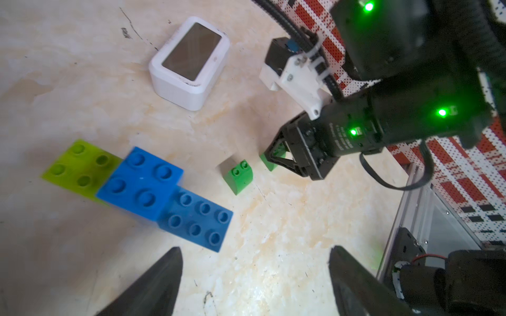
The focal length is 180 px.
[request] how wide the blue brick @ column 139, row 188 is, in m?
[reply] Around 0.032 m, I'd say.
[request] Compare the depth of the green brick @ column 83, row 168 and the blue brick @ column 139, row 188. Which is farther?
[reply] My answer is the green brick.
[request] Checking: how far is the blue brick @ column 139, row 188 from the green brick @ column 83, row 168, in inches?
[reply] ~2.4 in
